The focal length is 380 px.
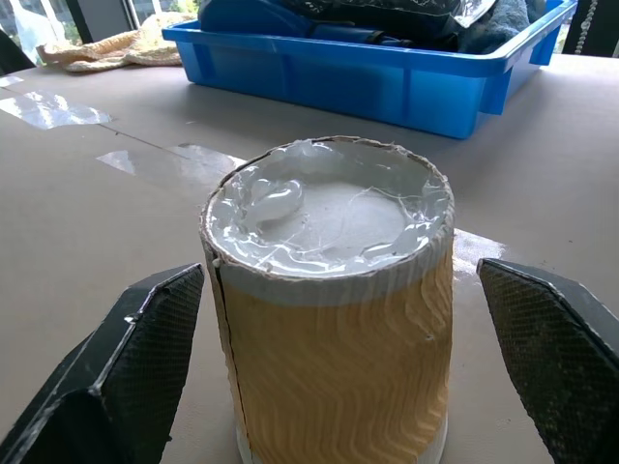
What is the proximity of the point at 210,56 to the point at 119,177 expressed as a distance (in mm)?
185

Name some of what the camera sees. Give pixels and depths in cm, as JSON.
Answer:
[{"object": "cup", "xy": [334, 318], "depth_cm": 7.1}]

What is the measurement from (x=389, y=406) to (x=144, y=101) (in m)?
0.420

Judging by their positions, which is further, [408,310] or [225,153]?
[225,153]

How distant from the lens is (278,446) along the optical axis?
89mm

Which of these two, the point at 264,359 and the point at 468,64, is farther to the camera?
the point at 468,64

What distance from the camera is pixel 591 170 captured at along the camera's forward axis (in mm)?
222

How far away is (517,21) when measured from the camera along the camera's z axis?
289mm

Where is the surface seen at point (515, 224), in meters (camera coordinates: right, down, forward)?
(0.105, -0.003, 0.189)

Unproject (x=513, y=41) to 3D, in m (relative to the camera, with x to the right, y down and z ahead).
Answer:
(0.136, -0.124, 0.245)

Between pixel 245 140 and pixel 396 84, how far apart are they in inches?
4.82

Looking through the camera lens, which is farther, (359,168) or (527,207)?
(527,207)

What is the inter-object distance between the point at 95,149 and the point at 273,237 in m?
0.299

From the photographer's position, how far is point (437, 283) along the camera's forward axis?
0.249 ft

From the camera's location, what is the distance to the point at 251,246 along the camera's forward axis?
0.252 ft

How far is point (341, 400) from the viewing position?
3.06 inches

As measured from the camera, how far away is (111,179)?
10.70 inches

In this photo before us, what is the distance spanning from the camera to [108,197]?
0.825 ft
